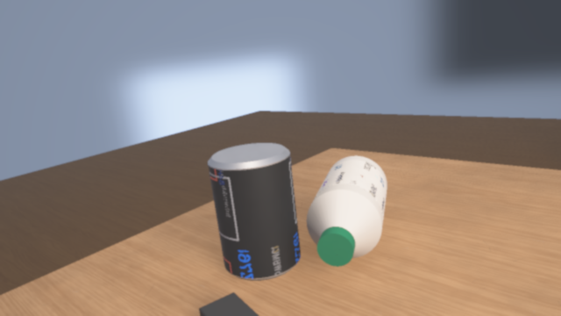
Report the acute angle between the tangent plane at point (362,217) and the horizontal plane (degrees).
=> 61
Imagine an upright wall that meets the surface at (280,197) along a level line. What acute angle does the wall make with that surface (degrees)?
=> 0
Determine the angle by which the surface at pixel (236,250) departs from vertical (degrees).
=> 0
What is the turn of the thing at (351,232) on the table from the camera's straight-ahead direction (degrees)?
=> 18
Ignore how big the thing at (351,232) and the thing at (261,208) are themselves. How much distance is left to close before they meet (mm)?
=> 9
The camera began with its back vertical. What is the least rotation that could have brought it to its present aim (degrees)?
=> 15
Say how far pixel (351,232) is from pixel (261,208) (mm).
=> 78
